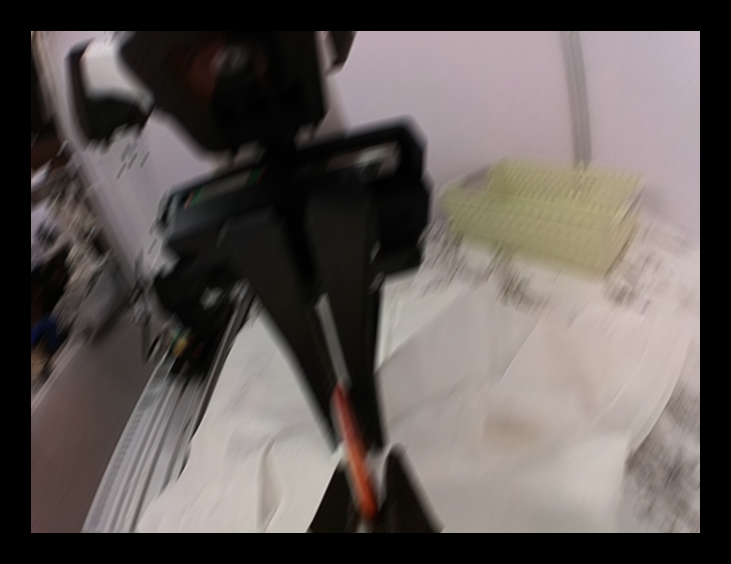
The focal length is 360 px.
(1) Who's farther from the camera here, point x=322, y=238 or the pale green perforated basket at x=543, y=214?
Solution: pale green perforated basket at x=543, y=214
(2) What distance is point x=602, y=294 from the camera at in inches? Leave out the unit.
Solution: 14.5
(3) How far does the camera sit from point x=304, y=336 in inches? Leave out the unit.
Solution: 3.9
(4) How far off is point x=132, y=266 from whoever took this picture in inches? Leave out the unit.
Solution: 27.3
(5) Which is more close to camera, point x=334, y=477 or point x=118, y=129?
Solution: point x=334, y=477
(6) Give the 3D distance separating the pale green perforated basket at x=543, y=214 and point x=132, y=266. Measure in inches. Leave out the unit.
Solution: 31.9
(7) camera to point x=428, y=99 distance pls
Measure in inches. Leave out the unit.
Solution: 22.7
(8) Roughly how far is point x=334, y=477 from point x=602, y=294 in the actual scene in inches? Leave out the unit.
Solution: 16.3
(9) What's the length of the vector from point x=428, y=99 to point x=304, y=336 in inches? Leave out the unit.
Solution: 23.7
